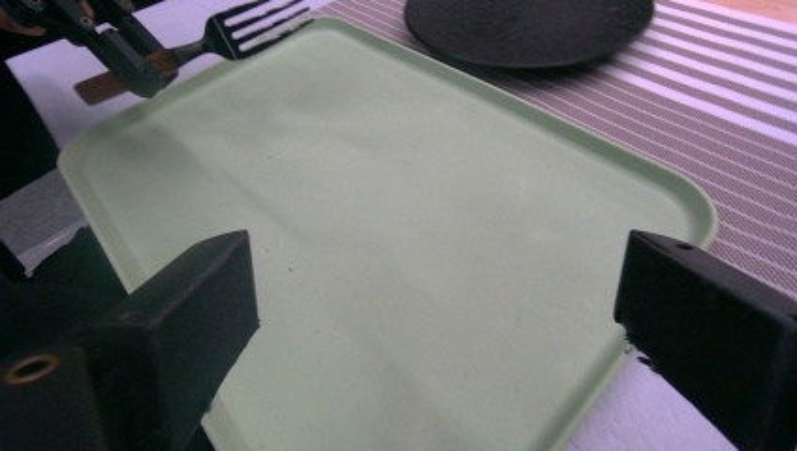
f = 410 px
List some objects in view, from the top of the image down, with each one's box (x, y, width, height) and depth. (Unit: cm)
1. striped placemat: [320, 0, 477, 299]; 28.8 cm
2. black plate: [404, 0, 250, 68]; 35.4 cm
3. light green tray: [60, 19, 656, 432]; 23.1 cm

